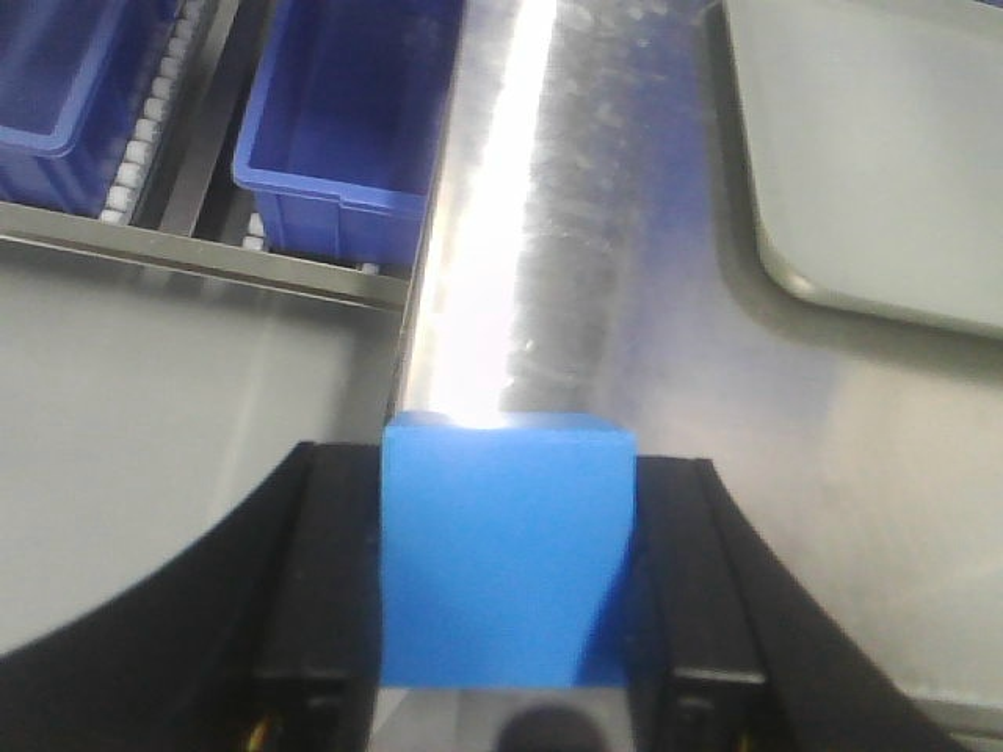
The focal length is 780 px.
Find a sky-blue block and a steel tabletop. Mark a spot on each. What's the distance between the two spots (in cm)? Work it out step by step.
Sky-blue block: pixel (510, 549), depth ≈ 10.3 cm
Steel tabletop: pixel (627, 235), depth ≈ 31.7 cm
Offset across the image ≈ 8.9 cm
Depth offset = 31.7 - 10.3 = 21.4 cm
Straight-line distance = sqrt(offset across the image^2 + depth offset^2) = sqrt(8.9^2 + 21.4^2) = 23.2 cm
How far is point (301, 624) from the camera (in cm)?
7.9
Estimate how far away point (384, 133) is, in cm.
103.8
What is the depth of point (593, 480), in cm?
10.4
